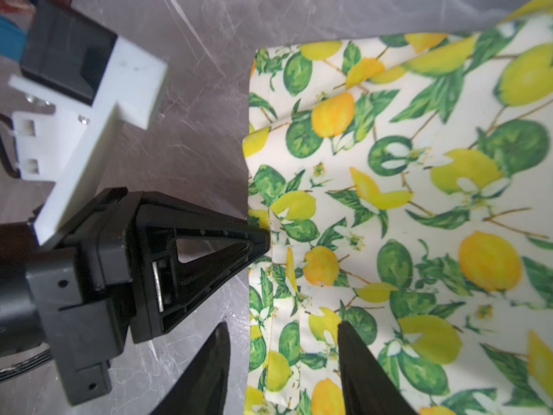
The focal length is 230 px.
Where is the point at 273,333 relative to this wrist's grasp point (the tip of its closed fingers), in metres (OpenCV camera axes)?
(-0.004, 0.029, 0.058)

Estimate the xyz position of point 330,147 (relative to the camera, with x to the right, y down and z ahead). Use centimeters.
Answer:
(2.7, -2.8, 11.4)

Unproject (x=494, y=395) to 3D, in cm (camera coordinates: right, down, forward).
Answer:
(9.5, 7.7, 10.1)

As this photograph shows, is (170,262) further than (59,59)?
Yes

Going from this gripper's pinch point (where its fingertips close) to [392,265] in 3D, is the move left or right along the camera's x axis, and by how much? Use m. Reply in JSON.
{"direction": "right", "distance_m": 0.058}

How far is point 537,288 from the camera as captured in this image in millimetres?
90

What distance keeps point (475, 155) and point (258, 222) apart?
0.121m

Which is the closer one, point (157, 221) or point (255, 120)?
point (157, 221)

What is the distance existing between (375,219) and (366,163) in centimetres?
2.8

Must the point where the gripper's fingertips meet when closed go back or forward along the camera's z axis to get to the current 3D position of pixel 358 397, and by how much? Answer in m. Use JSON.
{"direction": "back", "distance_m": 0.023}

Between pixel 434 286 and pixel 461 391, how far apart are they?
1.77 inches

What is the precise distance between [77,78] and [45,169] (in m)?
0.043

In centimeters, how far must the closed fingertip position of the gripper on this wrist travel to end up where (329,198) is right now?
6.6

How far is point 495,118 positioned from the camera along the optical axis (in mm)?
88

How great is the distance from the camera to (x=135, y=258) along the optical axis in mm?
107

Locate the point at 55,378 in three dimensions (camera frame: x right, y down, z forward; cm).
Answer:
(-23.0, 16.6, 25.4)

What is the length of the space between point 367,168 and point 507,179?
0.178ft

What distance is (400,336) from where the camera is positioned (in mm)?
120

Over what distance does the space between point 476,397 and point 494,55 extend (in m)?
0.135

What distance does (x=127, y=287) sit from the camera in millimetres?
112

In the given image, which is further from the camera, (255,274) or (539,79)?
(255,274)

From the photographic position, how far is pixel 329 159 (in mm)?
116

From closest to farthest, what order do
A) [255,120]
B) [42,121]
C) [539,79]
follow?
[539,79]
[42,121]
[255,120]

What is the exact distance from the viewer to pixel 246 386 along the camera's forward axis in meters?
0.175

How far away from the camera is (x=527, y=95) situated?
83mm

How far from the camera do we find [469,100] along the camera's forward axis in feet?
0.292

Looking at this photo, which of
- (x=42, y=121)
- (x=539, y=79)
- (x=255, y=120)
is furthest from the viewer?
(x=255, y=120)
